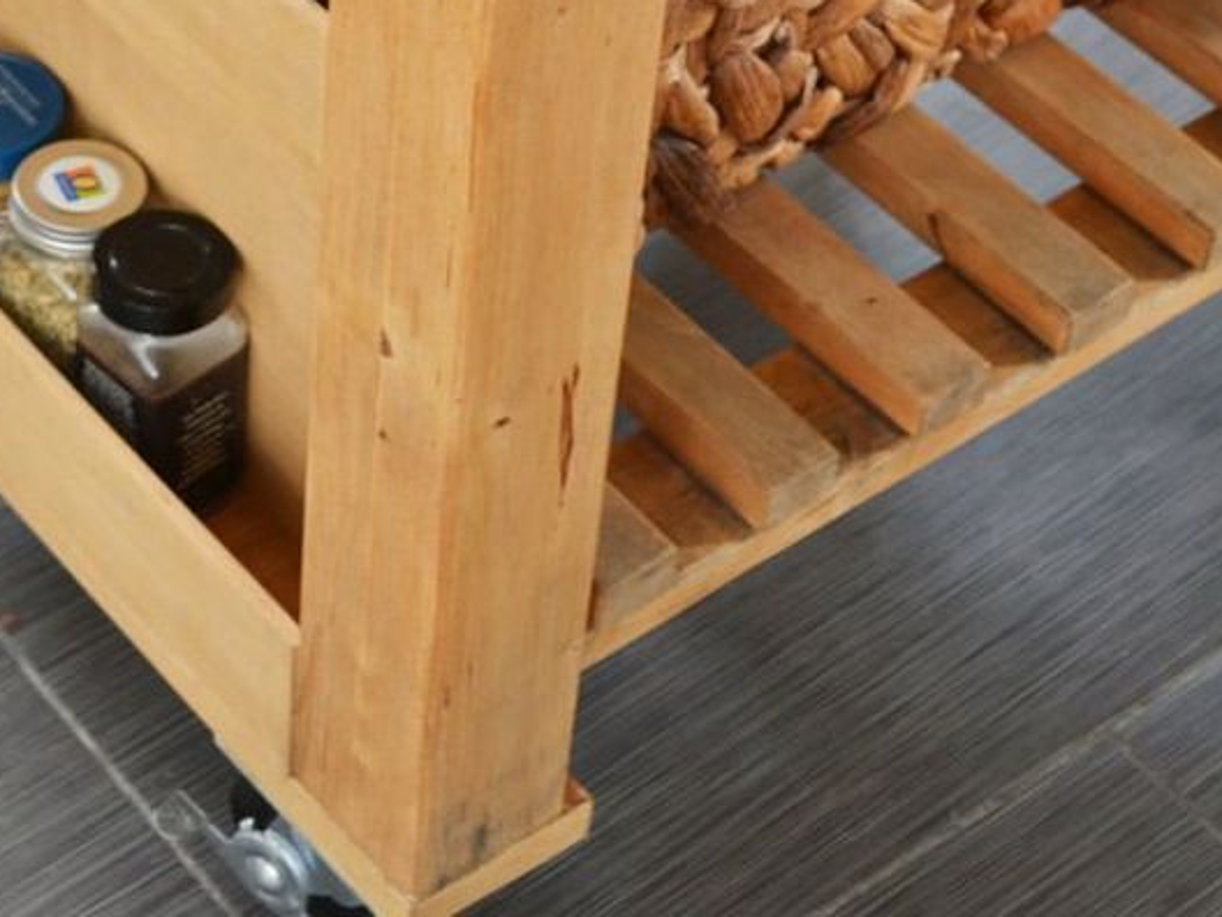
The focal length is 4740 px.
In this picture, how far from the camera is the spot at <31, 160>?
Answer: 150.9 centimetres
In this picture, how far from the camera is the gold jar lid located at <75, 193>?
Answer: 149.8 centimetres
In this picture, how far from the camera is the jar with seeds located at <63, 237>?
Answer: 148.9 centimetres
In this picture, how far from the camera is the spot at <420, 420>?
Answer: 128.9 centimetres
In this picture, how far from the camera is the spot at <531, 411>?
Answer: 129.8 centimetres
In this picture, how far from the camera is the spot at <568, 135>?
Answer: 124.0 centimetres
